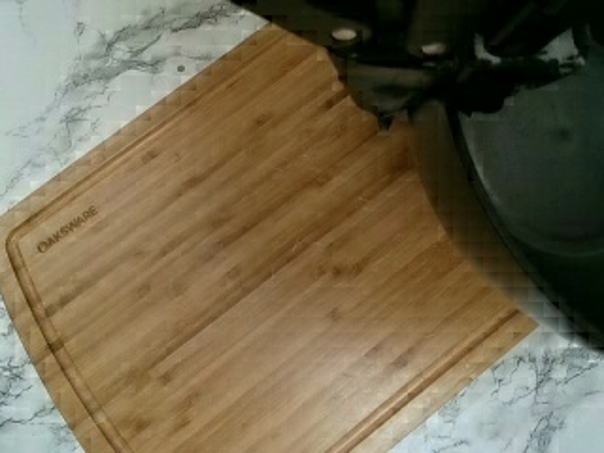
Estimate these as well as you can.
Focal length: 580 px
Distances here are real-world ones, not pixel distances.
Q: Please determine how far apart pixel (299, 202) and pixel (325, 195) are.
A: 0.8 in
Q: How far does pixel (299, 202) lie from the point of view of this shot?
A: Roughly 16.5 in.
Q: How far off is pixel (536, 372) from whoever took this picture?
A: Estimated at 15.6 in.
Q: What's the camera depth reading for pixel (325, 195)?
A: Somewhere near 16.5 in.
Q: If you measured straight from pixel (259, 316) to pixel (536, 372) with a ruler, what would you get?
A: That's roughly 7.6 in.
